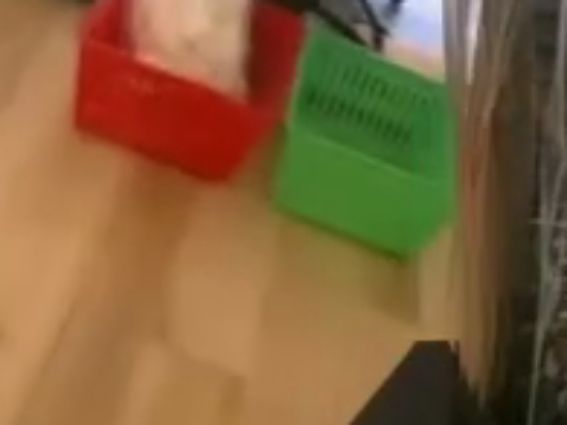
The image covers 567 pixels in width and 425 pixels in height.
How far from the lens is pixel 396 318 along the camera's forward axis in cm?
49.5

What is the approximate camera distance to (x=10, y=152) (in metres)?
0.49

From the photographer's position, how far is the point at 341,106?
0.64m

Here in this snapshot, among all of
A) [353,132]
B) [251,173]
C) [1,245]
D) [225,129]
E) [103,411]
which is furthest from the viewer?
[353,132]

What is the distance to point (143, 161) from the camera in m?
0.53

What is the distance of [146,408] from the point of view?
15.11 inches

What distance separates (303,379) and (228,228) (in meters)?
0.11

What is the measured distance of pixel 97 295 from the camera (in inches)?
16.84

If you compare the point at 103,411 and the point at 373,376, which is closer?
the point at 103,411

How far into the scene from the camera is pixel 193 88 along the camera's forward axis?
499 mm

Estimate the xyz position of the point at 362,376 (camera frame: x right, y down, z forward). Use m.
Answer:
(0.038, 0.078, 0.448)

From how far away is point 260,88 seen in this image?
61.8 centimetres

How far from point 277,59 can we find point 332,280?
178 millimetres

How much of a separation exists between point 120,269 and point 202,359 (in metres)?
0.06

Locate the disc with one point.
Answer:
[521,126]

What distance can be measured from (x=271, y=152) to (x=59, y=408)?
10.11 inches

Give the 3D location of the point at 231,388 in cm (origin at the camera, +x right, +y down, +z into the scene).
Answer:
(-2.1, 7.5, 40.9)

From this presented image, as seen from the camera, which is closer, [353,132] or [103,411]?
[103,411]
